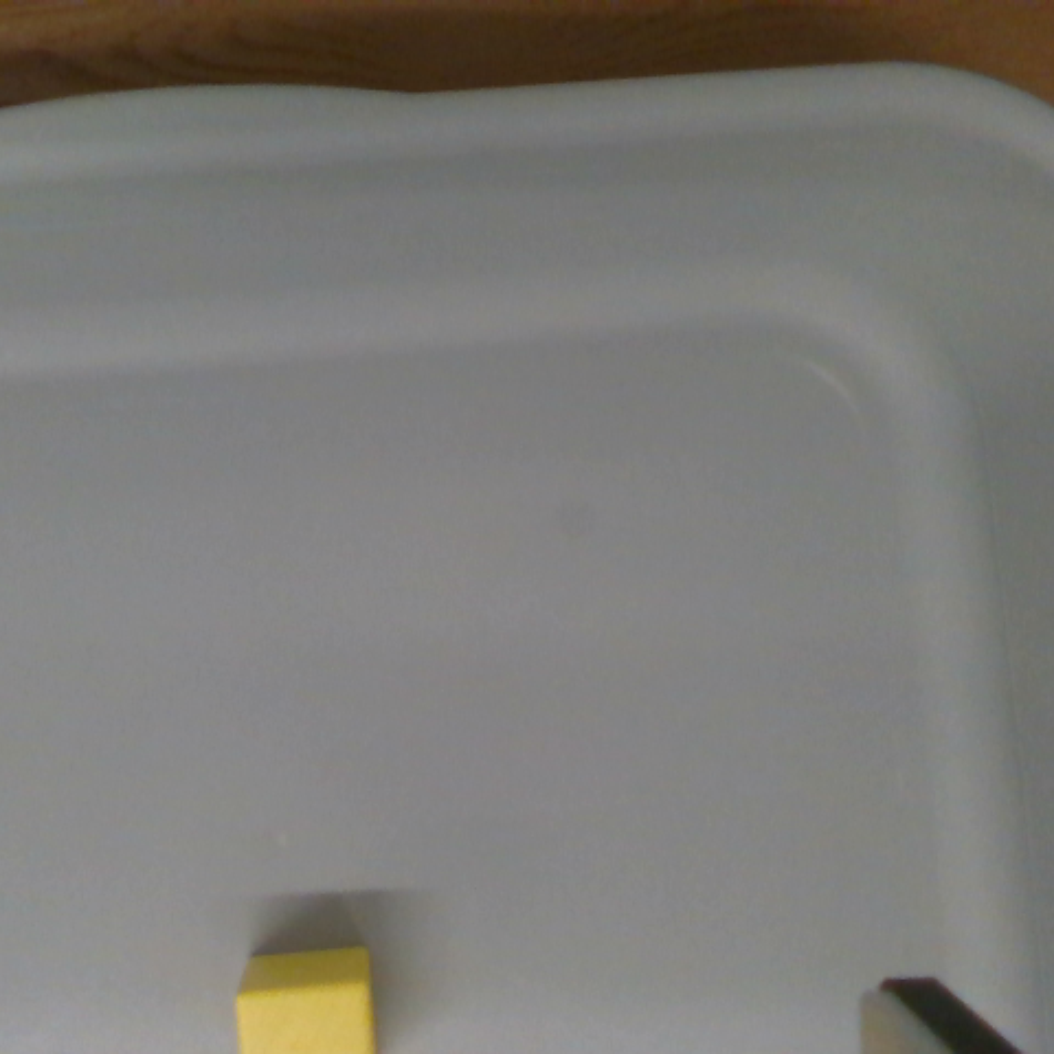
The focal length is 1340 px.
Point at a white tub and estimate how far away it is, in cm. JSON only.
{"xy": [947, 264], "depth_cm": 45.4}
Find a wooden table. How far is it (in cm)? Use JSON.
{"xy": [49, 55], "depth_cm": 49.8}
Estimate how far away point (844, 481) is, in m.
0.505
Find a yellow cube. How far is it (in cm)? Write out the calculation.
Pixel: (308, 1002)
Edge pixels: (236, 999), (372, 999)
Size in the image = 372 − 236 = 136 px
Actual size ≈ 4.5 cm
Depth = focal length × actual size ÷ size in the image = 1340 × 4.5 ÷ 136 = 44.3 cm
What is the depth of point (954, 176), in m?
0.414
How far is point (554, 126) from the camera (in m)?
0.378
